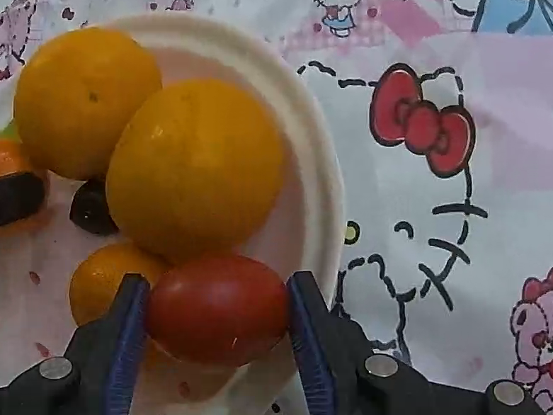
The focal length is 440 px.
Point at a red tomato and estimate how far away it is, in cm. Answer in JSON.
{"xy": [221, 310], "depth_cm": 10.5}
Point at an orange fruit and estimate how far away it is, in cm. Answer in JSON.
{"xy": [87, 80], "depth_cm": 15.8}
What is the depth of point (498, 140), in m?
0.123
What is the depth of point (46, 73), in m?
0.161
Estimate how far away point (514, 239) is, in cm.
11.2
